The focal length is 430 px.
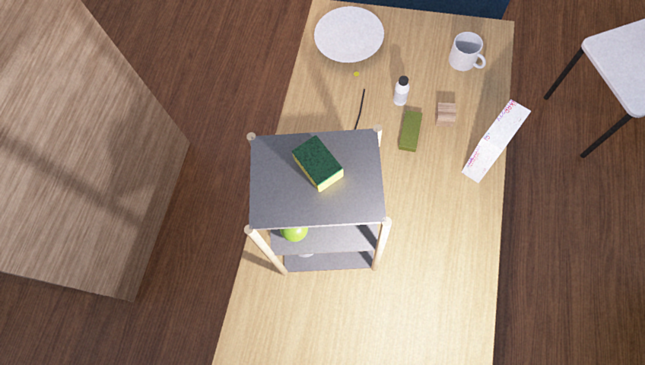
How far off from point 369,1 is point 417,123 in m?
0.768

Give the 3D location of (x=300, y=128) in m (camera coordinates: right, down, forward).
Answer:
(-0.073, -0.178, 1.416)

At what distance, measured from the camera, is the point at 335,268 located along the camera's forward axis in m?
1.232

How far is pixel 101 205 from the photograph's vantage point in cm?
175.7

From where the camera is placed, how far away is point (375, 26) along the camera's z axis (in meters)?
1.529

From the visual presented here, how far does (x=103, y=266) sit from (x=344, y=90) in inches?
49.79

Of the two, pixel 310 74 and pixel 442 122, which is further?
pixel 310 74

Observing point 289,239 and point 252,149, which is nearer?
point 252,149

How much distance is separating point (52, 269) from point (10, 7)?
2.852ft

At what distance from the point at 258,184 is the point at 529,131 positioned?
1971mm

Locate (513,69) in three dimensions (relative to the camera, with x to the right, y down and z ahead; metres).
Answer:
(1.102, -0.650, 2.494)

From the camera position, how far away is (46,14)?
1.333 metres

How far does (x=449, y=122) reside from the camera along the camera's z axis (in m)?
1.360

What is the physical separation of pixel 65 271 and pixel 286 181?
1219 mm

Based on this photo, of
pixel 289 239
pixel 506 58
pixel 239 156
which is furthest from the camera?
pixel 239 156

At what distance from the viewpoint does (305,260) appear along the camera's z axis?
1246mm

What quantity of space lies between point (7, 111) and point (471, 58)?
141.4cm

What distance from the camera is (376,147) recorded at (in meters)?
0.856

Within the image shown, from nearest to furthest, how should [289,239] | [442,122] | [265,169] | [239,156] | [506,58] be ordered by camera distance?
[265,169]
[289,239]
[442,122]
[506,58]
[239,156]

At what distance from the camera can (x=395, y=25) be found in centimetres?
154.5

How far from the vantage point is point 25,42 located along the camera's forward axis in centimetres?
127.5

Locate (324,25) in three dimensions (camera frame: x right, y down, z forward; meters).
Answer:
(0.007, -0.561, 1.546)

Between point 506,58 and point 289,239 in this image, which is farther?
point 506,58
